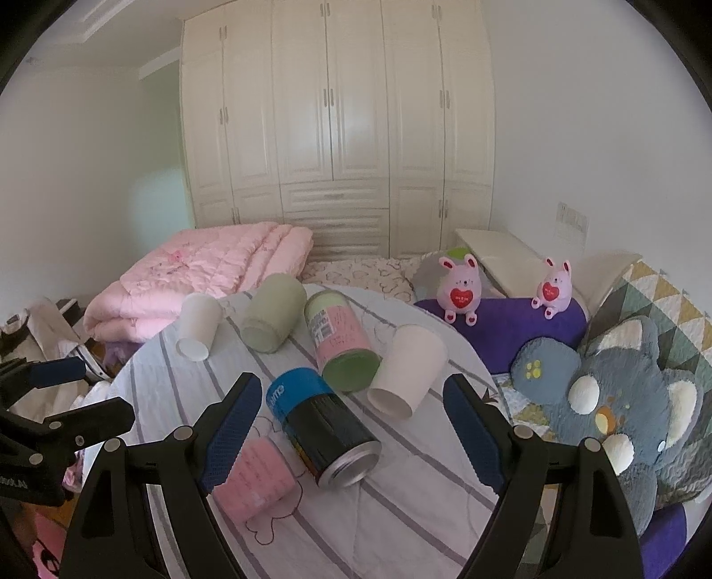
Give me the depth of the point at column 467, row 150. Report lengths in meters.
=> 1.617
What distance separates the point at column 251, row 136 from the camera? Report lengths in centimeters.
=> 164.0
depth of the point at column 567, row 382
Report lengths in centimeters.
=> 50.2
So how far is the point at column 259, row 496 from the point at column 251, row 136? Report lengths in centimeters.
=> 212.8
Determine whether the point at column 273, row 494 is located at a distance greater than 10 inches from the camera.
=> Nope
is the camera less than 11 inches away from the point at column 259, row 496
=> Yep
